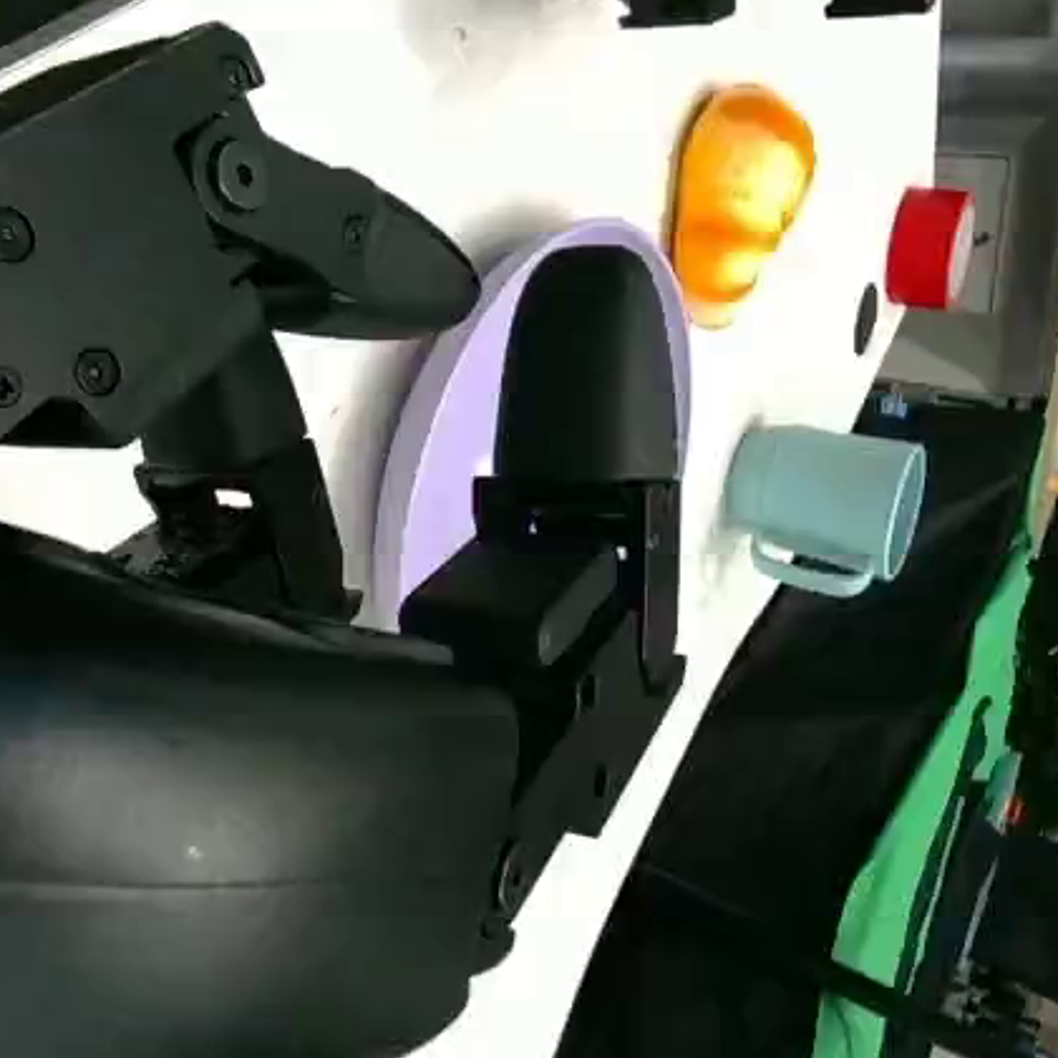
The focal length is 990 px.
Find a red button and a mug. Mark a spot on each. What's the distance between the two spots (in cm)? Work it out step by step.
Red button: pixel (935, 250), depth ~ 76.1 cm
Mug: pixel (837, 505), depth ~ 54.7 cm
Difference across the image ~ 24.0 cm
Depth difference = 76.1 - 54.7 = 21.4 cm
Distance = sqrt(difference across the image**2 + depth difference**2) = sqrt(24.0**2 + 21.4**2) = 32.2 cm
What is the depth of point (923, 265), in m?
0.770
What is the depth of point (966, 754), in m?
1.122
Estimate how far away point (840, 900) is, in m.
0.856
